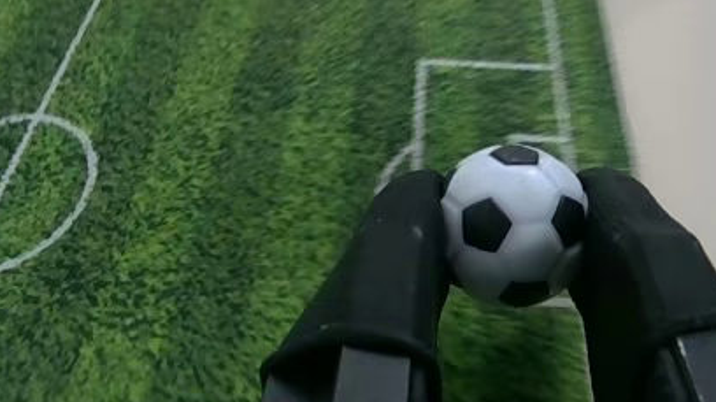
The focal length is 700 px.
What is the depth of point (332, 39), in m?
0.156
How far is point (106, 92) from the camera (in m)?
0.146
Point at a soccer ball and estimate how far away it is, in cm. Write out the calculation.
Position in the image: (515, 204)
Edge pixels: (500, 302), (523, 146)
Apparent size = sqrt((523 - 500)^2 + (302 - 146)^2) = 158 px
True size ≈ 2.1 cm
Depth = focal length * true size / apparent size = 700 * 2.1 / 158 = 9.3 cm
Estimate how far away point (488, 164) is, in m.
0.094
